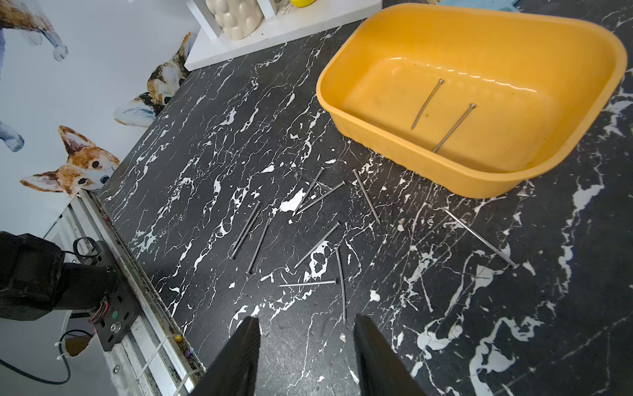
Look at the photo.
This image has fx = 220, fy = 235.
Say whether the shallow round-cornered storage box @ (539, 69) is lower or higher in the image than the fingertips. Higher
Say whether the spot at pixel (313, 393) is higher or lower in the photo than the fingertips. Lower
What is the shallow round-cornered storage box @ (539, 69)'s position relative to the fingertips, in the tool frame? Right: 23.5 cm, then up: 9.8 cm, then forward: 19.6 cm
